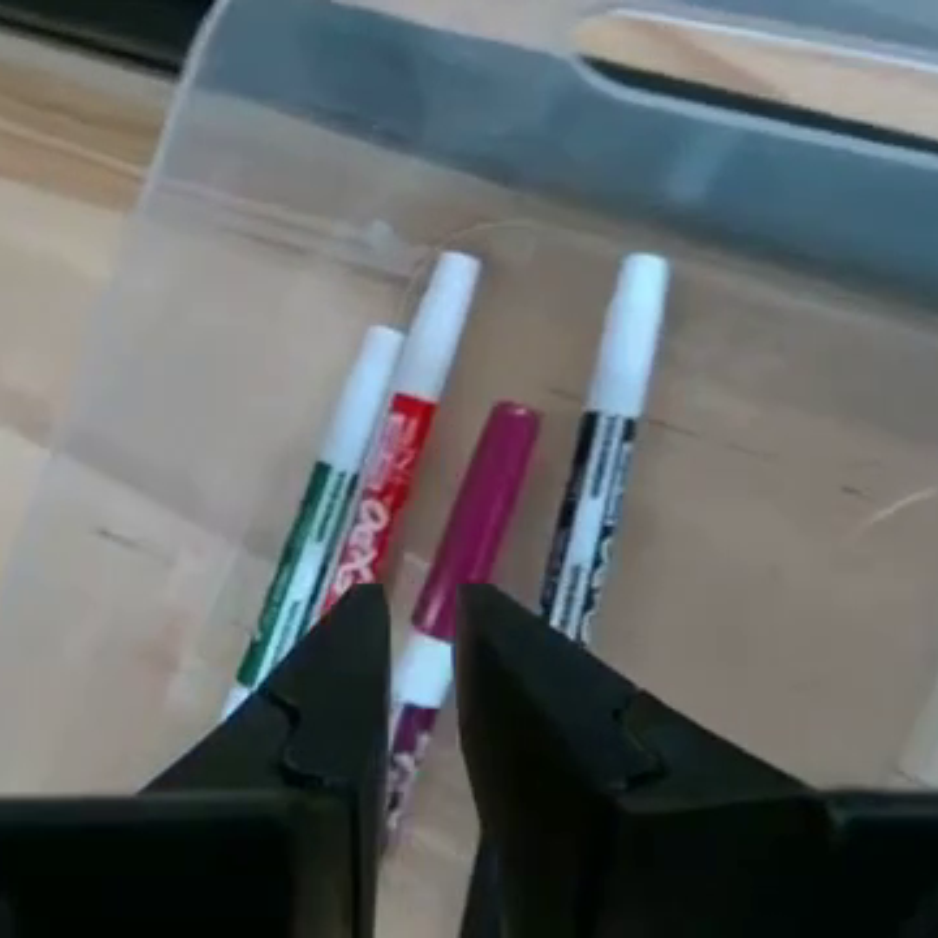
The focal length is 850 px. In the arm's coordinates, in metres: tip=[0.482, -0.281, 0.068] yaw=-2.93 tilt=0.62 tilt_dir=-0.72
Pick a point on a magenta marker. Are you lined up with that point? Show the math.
Magenta marker: pixel (480, 511)
Where the gripper would land, going straight down: (531, 600)
Gap right in the image ≈ -0.005 m
Gap up in the image ≈ 0.018 m
Image right, in the arm's axes = (cos(yaw), sin(yaw)) = (cos(-2.93), sin(-2.93)) = (-0.978, -0.210)
Image up, in the arm's axes = (-sin(yaw), cos(yaw)) = (0.210, -0.978)
Move = gap right * image right + gap up * image up = -0.005 * (-0.978, -0.210) + 0.018 * (0.210, -0.978) = (0.009, -0.017) m
Target = tip + move = (0.482, -0.281) + (0.009, -0.017) = (0.491, -0.298) m
Distance to move = sqrt(0.009^2 + (-0.017)^2) = 0.019 m
Lined up (within 0.02 m)? 0.019 < 0.02, so yes
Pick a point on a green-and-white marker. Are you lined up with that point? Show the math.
Green-and-white marker: pixel (311, 543)
Where the gripper would land, going straight down: (531, 600)
Gap right in the image ≈ -0.040 m
Gap up in the image ≈ 0.012 m
Image right, in the arm's axes = (cos(yaw), sin(yaw)) = (cos(-2.93), sin(-2.93)) = (-0.978, -0.210)
Image up, in the arm's axes = (-sin(yaw), cos(yaw)) = (0.210, -0.978)
Move = gap right * image right + gap up * image up = -0.040 * (-0.978, -0.210) + 0.012 * (0.210, -0.978) = (0.042, -0.003) m
Target = tip + move = (0.482, -0.281) + (0.042, -0.003) = (0.524, -0.284) m
Distance to move = sqrt(0.042^2 + (-0.003)^2) = 0.042 m
Lined up (within 0.02 m)? 0.042 >= 0.02, so no
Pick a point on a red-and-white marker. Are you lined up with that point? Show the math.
Red-and-white marker: pixel (407, 426)
Where the gripper would land, going straight down: (531, 600)
Gap right in the image ≈ -0.020 m
Gap up in the image ≈ 0.034 m
Image right, in the arm's axes = (cos(yaw), sin(yaw)) = (cos(-2.93), sin(-2.93)) = (-0.978, -0.210)
Image up, in the arm's axes = (-sin(yaw), cos(yaw)) = (0.210, -0.978)
Move = gap right * image right + gap up * image up = -0.020 * (-0.978, -0.210) + 0.034 * (0.210, -0.978) = (0.027, -0.029) m
Target = tip + move = (0.482, -0.281) + (0.027, -0.029) = (0.509, -0.310) m
Distance to move = sqrt(0.027^2 + (-0.029)^2) = 0.040 m
Lined up (within 0.02 m)? 0.040 >= 0.02, so no
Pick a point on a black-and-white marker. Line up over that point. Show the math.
Black-and-white marker: pixel (608, 426)
Where the gripper would land, going straight down: (531, 600)
Gap right in the image ≈ 0.017 m
Gap up in the image ≈ 0.033 m
Image right, in the arm's axes = (cos(yaw), sin(yaw)) = (cos(-2.93), sin(-2.93)) = (-0.978, -0.210)
Image up, in the arm's axes = (-sin(yaw), cos(yaw)) = (0.210, -0.978)
Move = gap right * image right + gap up * image up = 0.017 * (-0.978, -0.210) + 0.033 * (0.210, -0.978) = (-0.010, -0.036) m
Target = tip + move = (0.482, -0.281) + (-0.010, -0.036) = (0.472, -0.317) m
Distance to move = sqrt((-0.010)^2 + (-0.036)^2) = 0.037 m
Lined up to begin with (within 0.02 m)? 0.037 >= 0.02, so no
